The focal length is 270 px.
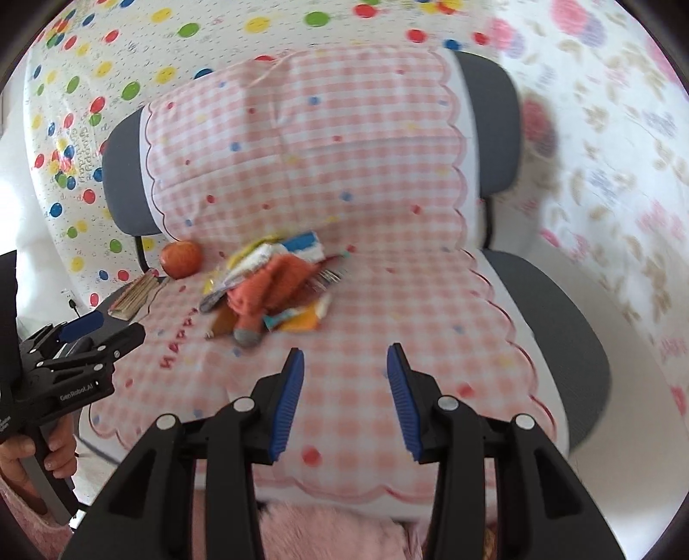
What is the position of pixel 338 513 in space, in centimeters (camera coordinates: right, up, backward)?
(-0.4, -18.4, -16.2)

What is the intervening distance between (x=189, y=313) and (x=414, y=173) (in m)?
0.395

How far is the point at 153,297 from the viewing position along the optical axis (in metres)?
0.388

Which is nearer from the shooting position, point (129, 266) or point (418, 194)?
point (418, 194)

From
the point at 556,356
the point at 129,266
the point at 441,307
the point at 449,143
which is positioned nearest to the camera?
the point at 556,356

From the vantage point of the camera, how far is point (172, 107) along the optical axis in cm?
31.1

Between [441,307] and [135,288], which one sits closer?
[441,307]

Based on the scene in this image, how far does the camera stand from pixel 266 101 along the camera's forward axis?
308 millimetres

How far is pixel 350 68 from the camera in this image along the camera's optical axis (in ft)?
0.977

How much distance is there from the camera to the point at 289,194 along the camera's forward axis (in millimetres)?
385

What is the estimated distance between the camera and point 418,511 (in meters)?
0.154

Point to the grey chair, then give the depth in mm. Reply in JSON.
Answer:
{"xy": [561, 330], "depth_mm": 237}

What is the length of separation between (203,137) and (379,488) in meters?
0.497

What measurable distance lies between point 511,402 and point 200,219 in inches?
20.30

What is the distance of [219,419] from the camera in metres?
0.065

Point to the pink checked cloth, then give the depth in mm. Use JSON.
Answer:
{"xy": [387, 280], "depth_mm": 359}

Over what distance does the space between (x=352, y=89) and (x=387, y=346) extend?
359 mm

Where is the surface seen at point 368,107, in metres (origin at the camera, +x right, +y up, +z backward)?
(0.037, 0.270, -0.322)

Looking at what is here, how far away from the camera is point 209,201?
1.254 ft
